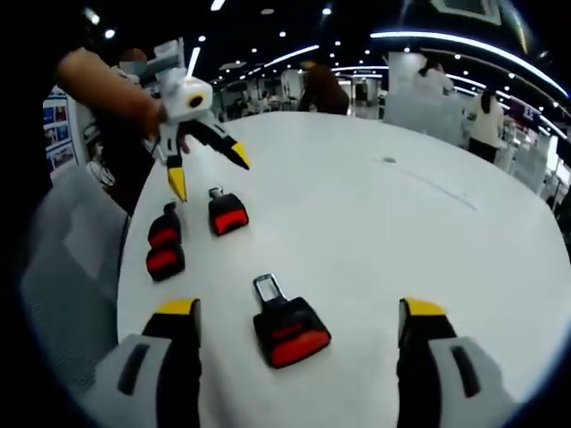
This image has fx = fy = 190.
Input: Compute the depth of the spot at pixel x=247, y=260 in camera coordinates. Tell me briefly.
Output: Close to 20.9 cm.
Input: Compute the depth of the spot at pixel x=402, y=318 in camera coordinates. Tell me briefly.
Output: Close to 8.2 cm.
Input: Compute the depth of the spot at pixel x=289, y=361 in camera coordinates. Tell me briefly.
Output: Close to 10.3 cm.
